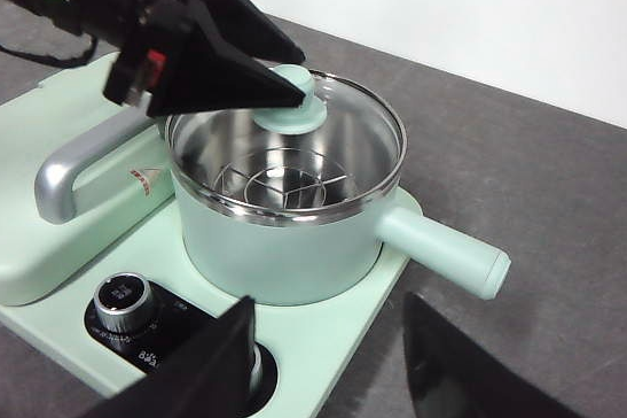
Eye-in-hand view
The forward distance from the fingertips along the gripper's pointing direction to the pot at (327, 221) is 16.8 centimeters.
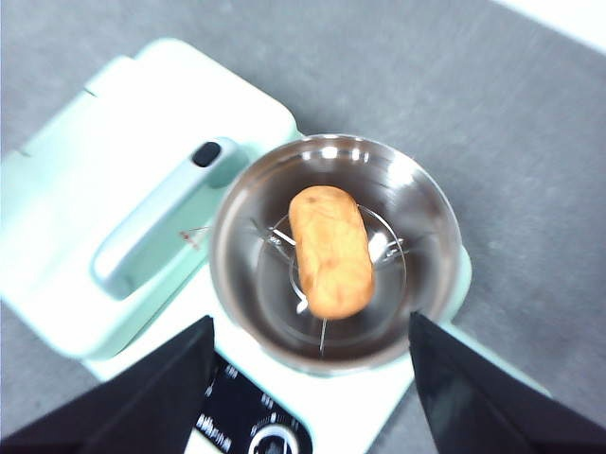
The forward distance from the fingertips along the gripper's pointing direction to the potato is 14.6 centimeters.
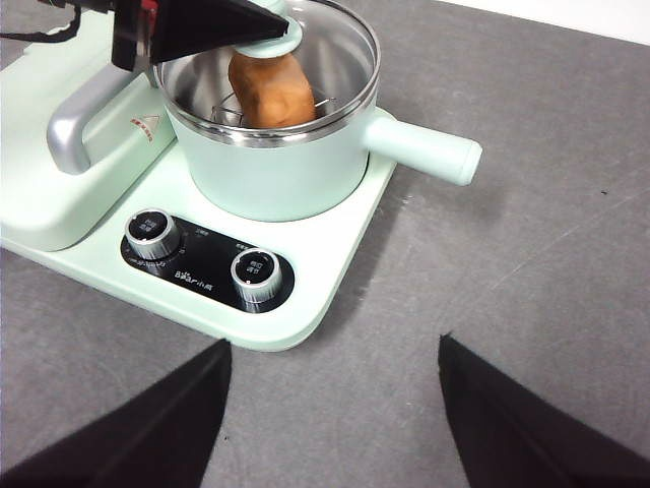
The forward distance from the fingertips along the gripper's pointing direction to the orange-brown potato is 23.6 centimeters.
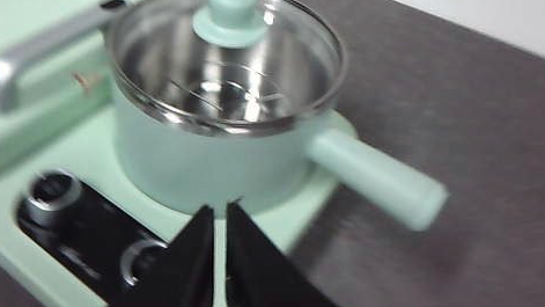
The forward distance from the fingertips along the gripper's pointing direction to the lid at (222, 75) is 28.5 centimeters.
